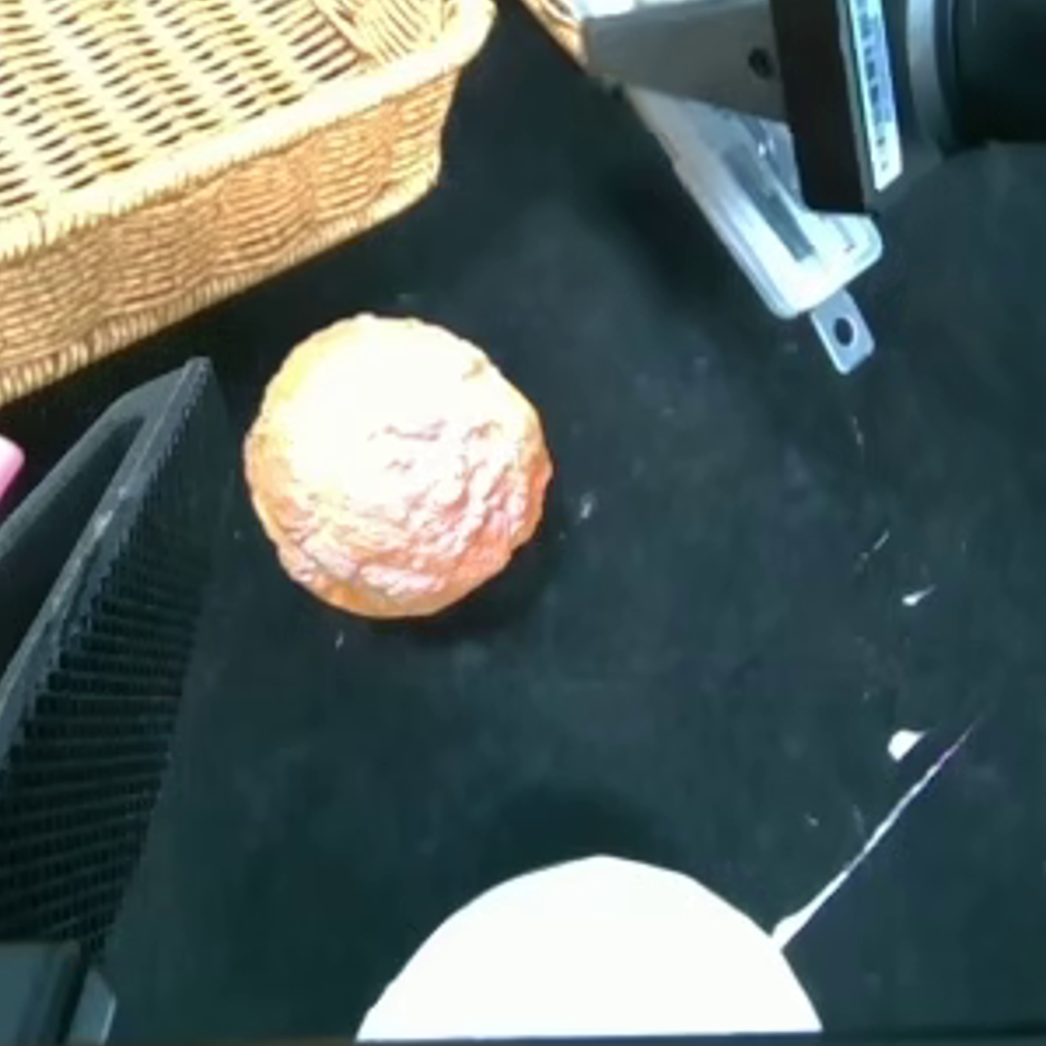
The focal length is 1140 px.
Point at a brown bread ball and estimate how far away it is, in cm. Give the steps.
Position in the image: (400, 460)
Endpoints: (285, 362), (495, 572)
Apparent size = √((495 - 285)² + (572 - 362)²) = 297 px
Actual size ≈ 7.2 cm
Depth = focal length × actual size / apparent size = 1140 × 7.2 / 297 = 27.6 cm
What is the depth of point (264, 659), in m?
0.278
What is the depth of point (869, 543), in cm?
34.2
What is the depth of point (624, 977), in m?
0.232
